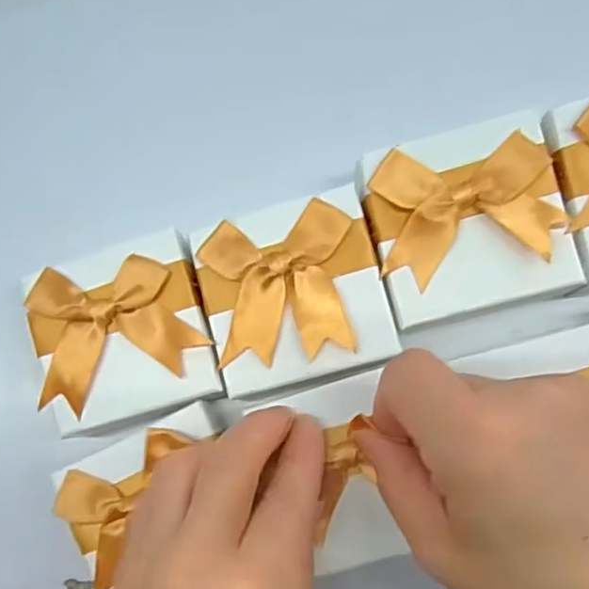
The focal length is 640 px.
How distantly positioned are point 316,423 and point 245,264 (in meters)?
0.067

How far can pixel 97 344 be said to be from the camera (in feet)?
0.819

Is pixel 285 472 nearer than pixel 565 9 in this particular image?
Yes

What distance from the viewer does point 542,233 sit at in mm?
247

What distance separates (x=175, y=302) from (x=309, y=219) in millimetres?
61

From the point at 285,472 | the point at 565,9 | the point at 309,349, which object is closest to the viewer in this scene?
the point at 285,472

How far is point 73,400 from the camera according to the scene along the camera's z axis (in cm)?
24.8

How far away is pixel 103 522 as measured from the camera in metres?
0.238

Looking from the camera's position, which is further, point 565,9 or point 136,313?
point 565,9

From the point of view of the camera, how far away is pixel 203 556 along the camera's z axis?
18.7cm

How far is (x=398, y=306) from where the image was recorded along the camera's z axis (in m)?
0.253

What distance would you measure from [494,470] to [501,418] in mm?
15

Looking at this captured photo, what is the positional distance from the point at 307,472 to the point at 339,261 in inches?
3.23

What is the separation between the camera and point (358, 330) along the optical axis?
0.249 metres

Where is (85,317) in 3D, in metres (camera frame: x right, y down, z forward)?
(-0.085, 0.010, 0.251)

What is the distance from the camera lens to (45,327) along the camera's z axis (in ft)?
0.833

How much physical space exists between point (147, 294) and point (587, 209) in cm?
16.8

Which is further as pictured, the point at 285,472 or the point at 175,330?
the point at 175,330

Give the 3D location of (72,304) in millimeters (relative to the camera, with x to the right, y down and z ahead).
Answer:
(-89, 5, 251)

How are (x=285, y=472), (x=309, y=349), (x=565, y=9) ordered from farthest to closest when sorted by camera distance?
(x=565, y=9), (x=309, y=349), (x=285, y=472)

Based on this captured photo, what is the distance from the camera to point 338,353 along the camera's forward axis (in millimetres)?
247

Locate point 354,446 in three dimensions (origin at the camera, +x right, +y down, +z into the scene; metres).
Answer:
(0.021, 0.058, 0.238)
